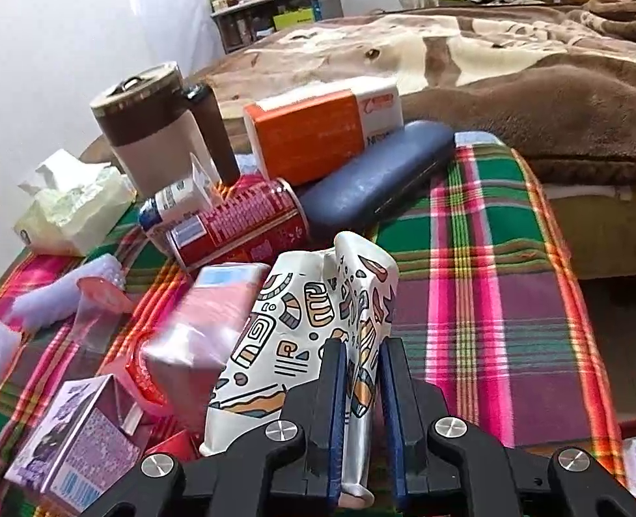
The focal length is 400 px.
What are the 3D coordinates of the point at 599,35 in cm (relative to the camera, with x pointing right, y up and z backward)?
(86.2, 70.3, -87.5)

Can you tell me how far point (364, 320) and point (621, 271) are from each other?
0.562 m

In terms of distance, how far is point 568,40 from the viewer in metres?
0.833

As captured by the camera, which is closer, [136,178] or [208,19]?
[136,178]

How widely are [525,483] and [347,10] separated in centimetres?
278.6

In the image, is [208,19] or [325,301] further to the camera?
[208,19]

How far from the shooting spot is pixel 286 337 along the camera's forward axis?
13.4cm

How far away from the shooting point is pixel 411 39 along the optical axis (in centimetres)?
81.8

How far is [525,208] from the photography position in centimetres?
24.5

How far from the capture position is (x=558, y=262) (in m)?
0.206

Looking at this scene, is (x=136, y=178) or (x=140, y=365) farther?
(x=136, y=178)

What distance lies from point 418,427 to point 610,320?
2.667ft

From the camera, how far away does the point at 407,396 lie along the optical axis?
0.089 metres

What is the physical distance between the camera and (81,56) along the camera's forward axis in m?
1.305

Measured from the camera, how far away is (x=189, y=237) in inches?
9.35

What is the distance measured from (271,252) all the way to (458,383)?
141mm

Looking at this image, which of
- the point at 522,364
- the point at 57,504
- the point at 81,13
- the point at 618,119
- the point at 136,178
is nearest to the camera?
the point at 57,504

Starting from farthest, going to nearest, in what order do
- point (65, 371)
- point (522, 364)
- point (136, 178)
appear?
point (136, 178), point (65, 371), point (522, 364)

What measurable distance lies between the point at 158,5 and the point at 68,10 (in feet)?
2.007

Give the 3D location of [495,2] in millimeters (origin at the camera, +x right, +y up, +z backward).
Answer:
(945, 1415, -1720)

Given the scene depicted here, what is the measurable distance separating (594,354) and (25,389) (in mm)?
370

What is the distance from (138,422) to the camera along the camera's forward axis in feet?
0.542

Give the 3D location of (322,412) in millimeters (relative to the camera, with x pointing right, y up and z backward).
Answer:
(1, -35, -87)
